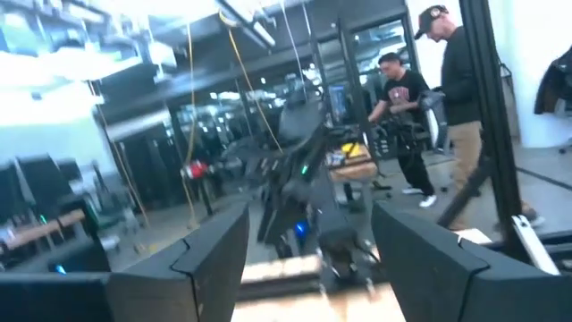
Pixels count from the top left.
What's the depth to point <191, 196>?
~5178 millimetres

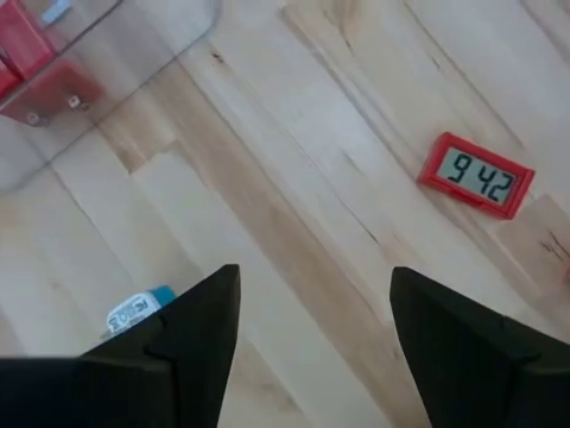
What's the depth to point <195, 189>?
~277 millimetres

